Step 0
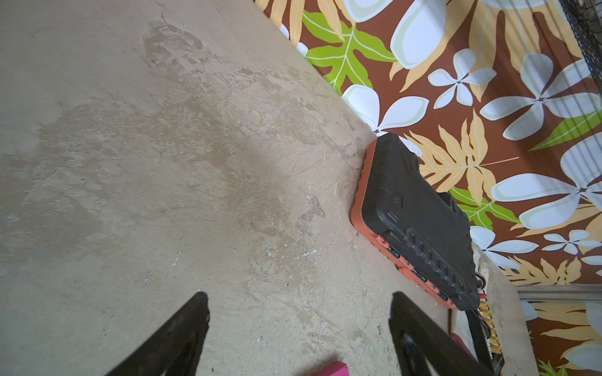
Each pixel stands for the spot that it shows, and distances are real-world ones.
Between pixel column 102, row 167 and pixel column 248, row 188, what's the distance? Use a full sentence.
The distance separating pixel column 102, row 167 and pixel column 248, row 188 is roughly 13 centimeters.
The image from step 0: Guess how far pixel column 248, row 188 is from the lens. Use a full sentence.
The camera sees pixel column 248, row 188 at a depth of 24 centimeters.
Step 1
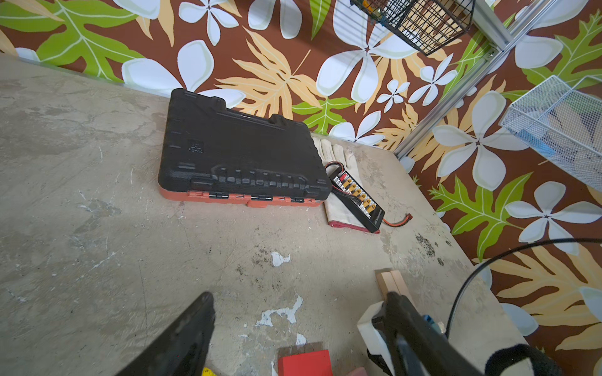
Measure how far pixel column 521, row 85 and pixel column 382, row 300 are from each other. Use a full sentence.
Between pixel column 521, row 85 and pixel column 382, row 300, the distance is 64 centimeters.
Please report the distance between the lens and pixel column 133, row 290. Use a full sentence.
Pixel column 133, row 290 appears at a camera distance of 22 centimeters.
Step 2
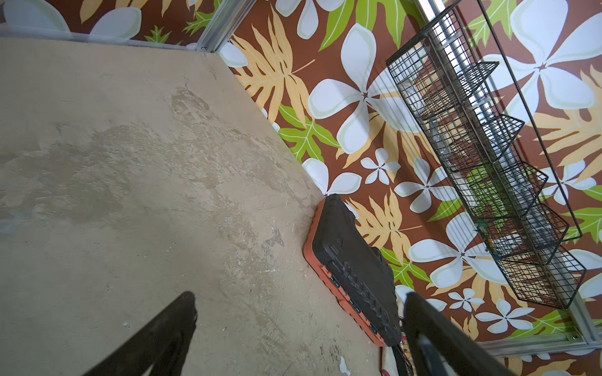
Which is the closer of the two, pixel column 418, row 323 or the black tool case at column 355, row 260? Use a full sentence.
Weighing pixel column 418, row 323 against the black tool case at column 355, row 260 for camera distance, the nearer is pixel column 418, row 323.
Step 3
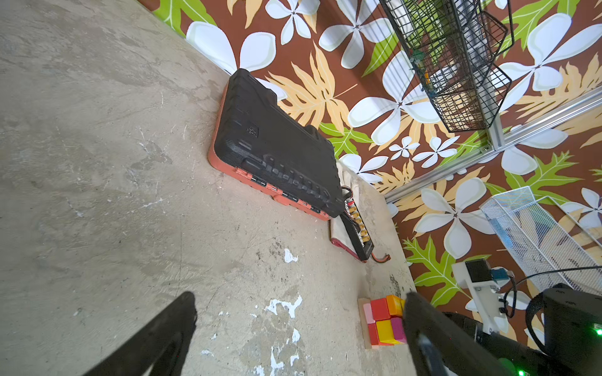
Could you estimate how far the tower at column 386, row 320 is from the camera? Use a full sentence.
The camera sees the tower at column 386, row 320 at a depth of 36 centimeters.
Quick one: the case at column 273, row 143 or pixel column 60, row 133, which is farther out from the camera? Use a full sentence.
Given pixel column 60, row 133 and the case at column 273, row 143, the farther one from the lens is the case at column 273, row 143.
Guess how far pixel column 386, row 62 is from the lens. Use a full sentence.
The distance from the camera to pixel column 386, row 62 is 48 centimeters.
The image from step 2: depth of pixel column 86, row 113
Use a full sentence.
Relative to the camera, pixel column 86, row 113 sits at a depth of 23 centimeters.
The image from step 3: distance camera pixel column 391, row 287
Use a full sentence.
In camera coordinates, pixel column 391, row 287 has a depth of 54 centimeters.
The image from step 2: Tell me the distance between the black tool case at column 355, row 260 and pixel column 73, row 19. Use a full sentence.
Going straight from the black tool case at column 355, row 260 to pixel column 73, row 19 covers 56 centimeters.
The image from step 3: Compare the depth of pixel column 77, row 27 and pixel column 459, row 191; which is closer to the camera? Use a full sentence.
In the comparison between pixel column 77, row 27 and pixel column 459, row 191, the closer to the camera is pixel column 77, row 27.
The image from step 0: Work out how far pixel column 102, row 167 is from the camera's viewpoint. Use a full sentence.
The distance from the camera to pixel column 102, row 167 comes out to 17 centimeters.
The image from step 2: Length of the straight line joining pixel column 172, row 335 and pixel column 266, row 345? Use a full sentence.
The direct distance between pixel column 172, row 335 and pixel column 266, row 345 works out to 23 centimeters.
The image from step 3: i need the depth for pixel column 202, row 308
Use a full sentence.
Looking through the camera, pixel column 202, row 308 is about 21 centimeters away.
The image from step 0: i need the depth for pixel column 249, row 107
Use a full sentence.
Looking through the camera, pixel column 249, row 107 is about 29 centimeters away.
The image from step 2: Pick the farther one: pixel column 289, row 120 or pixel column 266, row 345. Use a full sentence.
Between pixel column 289, row 120 and pixel column 266, row 345, the object deeper in the scene is pixel column 289, row 120.
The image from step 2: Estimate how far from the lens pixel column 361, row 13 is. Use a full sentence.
Measured from the camera, pixel column 361, row 13 is 44 centimeters away.
